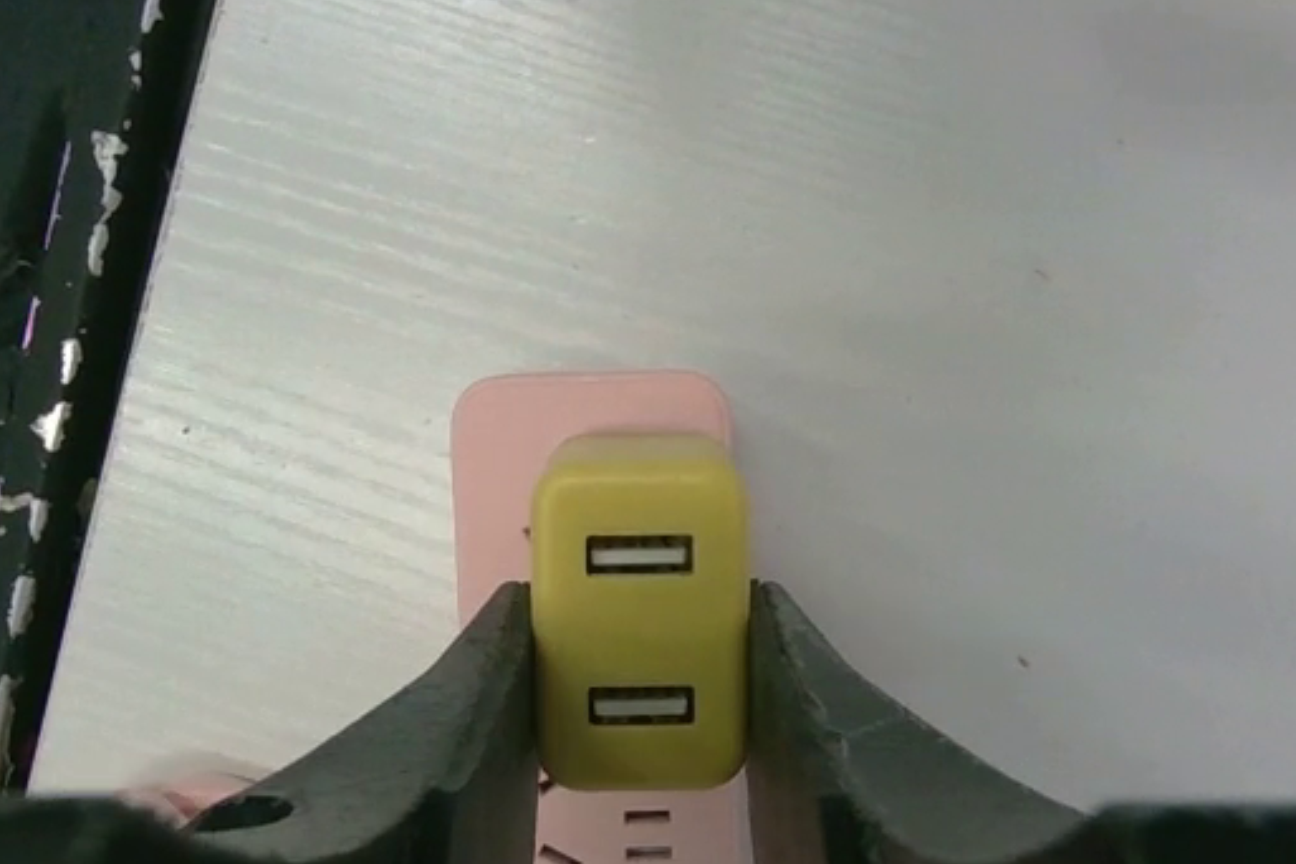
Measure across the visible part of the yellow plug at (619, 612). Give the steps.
Physical span ≈ 2.5 cm
Opposite edges: (531, 612), (746, 612)
Apparent span = 746 − 531 = 215 px
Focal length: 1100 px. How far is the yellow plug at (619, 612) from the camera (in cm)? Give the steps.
Depth = focal length × physical span / apparent span = 1100 × 2.5 / 215 = 12.8 cm
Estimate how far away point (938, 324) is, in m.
0.194
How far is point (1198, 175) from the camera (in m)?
0.191
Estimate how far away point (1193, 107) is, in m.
0.189
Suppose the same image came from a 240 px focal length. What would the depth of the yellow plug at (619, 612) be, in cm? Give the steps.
Depth = focal length × physical span / apparent span = 240 × 2.5 / 215 = 2.8 cm
